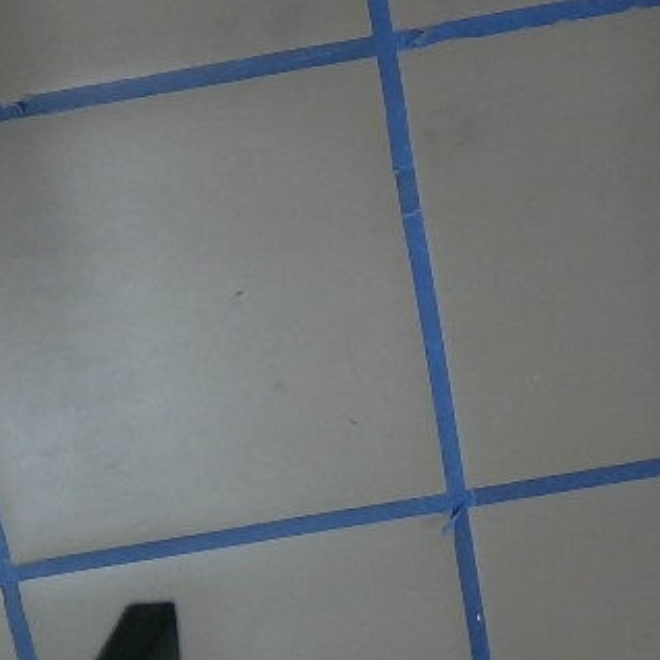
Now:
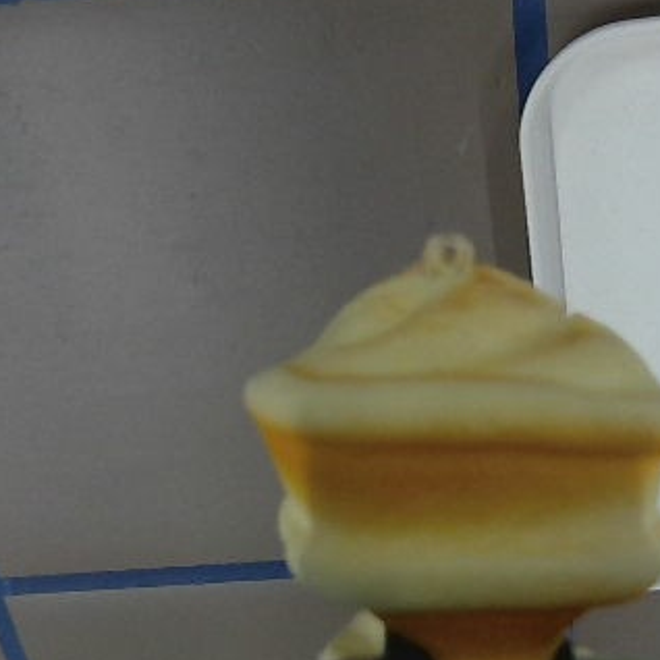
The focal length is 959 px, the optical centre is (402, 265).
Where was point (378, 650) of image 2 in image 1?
on the gripper
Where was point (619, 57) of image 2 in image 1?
out of view
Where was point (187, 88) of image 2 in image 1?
[657, 74]
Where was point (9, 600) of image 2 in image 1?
[471, 511]
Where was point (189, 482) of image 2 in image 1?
[629, 384]
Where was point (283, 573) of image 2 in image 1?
out of view
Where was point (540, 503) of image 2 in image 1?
out of view
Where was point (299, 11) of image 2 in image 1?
out of view
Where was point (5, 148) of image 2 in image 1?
[531, 123]
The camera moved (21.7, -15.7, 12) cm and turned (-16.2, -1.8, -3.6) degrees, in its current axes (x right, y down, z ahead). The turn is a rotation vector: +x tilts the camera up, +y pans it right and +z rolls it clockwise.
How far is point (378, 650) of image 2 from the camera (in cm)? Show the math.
Same point in image 1: it moves with the camera, so can't triangulate
Depth by eye ≈ 13.3 cm
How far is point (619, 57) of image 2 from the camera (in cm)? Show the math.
Same point in image 1: out of view, so can't triangulate
Depth by eye ≈ 29.2 cm
